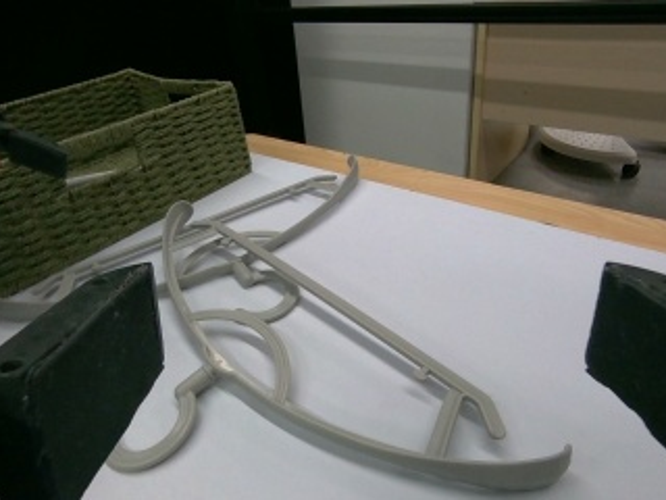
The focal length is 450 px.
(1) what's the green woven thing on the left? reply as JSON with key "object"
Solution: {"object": "basket"}
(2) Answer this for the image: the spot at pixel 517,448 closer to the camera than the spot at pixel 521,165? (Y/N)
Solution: Y
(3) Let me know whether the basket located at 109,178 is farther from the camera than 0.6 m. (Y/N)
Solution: N
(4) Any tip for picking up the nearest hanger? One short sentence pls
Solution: Grip it by a clear stretch of its frame and lift slowly in case it snags on the other hanger.
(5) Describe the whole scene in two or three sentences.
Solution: Two grey plastic clothes hangers lie overlapping on a white surface with a wood-coloured edge, next to a green woven basket on the left. Dark gripper fingers show at the left and right sides of the view. Behind the table there are pale panels and a light-coloured object with a dark wheel on the floor.
